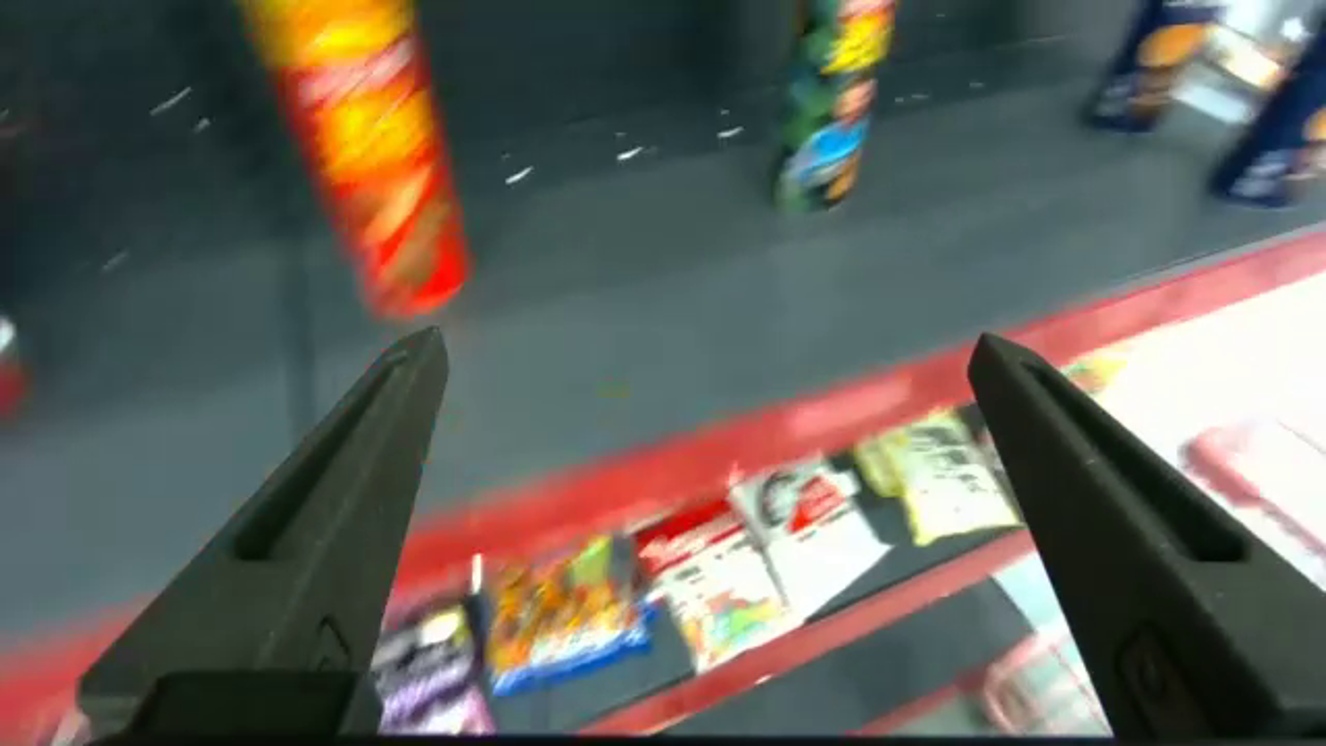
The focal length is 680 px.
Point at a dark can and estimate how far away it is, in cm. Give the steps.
Position in the image: (1130, 100)
Edges: (1123, 44), (1177, 74)
Size in the image = sqrt((1177 - 1123)^2 + (74 - 44)^2) = 62 px
Real size ≈ 5.2 cm
Depth = focal length * real size / size in the image = 680 * 5.2 / 62 = 57.0 cm
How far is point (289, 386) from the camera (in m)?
0.40
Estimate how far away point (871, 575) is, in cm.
74.1
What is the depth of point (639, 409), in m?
0.38
